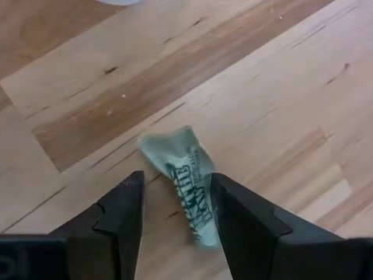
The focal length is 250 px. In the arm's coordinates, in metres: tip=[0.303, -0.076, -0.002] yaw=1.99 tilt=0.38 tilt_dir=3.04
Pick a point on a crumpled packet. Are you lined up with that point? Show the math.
Crumpled packet: at (187, 183)
Where the gripper would land: (180, 185)
Offset right in the picture ≈ 0.004 m
Offset up in the picture ≈ 0.001 m
Picture right, in the arm's axes = (cos(yaw), sin(yaw)) = (cos(1.99), sin(1.99)) = (-0.407, 0.913)
Picture up, in the arm's axes = (-sin(yaw), cos(yaw)) = (-0.913, -0.407)
Move = offset right × picture right + offset up × picture up = 0.004 × (-0.407, 0.913) + 0.001 × (-0.913, -0.407) = (-0.003, 0.003) m
Goal = tip + move = (0.303, -0.076) + (-0.003, 0.003) = (0.300, -0.073) m
Length of the move = √((-0.003)² + 0.003²) = 0.004 m
Lined up (within 0.02 m)? 0.004 < 0.02, so yes
